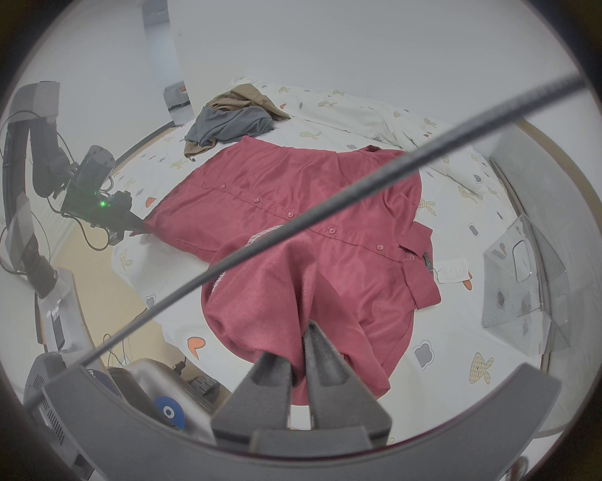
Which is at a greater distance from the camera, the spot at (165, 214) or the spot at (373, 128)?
the spot at (373, 128)
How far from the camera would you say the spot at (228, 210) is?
0.339 m
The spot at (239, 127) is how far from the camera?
0.504 m
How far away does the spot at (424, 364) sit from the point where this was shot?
0.176 m
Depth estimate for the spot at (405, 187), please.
0.339 m
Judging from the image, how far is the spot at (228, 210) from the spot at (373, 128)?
0.620 m
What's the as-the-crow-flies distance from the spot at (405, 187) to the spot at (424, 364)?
0.366 m
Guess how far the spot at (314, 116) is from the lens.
0.643 m
